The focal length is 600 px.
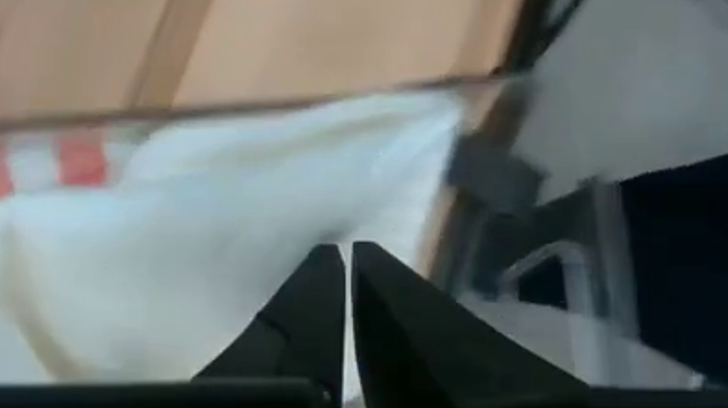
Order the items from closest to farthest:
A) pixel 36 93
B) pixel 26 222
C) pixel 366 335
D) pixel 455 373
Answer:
pixel 455 373 < pixel 366 335 < pixel 26 222 < pixel 36 93

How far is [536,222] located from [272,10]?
6.16 inches

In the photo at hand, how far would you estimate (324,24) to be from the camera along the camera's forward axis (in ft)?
0.775

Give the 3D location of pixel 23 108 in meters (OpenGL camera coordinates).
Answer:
(-0.112, 0.031, -0.183)

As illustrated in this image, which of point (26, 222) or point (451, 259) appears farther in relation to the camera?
point (451, 259)

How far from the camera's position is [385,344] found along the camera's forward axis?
3.26 inches

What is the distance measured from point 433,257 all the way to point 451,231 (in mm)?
14

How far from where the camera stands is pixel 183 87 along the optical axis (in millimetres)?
209

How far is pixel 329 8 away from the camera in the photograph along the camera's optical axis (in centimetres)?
23.7

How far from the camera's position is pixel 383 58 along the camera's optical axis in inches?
9.85

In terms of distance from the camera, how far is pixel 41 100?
0.186 metres

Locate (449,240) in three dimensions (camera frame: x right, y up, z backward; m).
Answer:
(0.036, -0.016, -0.268)

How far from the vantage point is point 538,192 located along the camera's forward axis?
0.289 metres

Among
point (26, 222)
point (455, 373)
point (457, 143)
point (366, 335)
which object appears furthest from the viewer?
point (457, 143)

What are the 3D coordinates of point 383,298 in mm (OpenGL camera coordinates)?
(2, -13, -83)

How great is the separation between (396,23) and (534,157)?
0.312 ft

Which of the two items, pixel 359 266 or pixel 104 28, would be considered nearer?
pixel 359 266

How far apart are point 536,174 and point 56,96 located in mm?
207

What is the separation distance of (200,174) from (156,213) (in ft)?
0.046

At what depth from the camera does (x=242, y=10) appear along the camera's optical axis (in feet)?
0.719

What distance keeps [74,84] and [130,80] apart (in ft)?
0.061

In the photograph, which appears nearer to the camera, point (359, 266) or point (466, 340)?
point (466, 340)

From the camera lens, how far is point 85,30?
192 mm
